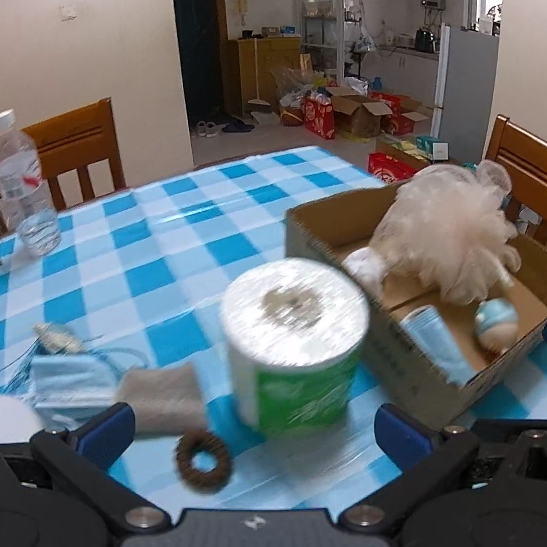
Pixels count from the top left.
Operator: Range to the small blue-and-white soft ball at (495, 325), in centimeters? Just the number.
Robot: 29.2
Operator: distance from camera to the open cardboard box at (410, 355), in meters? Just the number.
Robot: 0.260
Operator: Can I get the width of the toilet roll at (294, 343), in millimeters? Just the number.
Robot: 92
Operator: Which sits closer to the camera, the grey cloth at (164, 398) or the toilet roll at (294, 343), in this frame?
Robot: toilet roll
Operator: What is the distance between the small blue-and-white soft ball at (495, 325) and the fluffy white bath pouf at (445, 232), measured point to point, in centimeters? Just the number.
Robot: 10.0
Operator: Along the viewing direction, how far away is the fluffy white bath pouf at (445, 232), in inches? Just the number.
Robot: 12.6
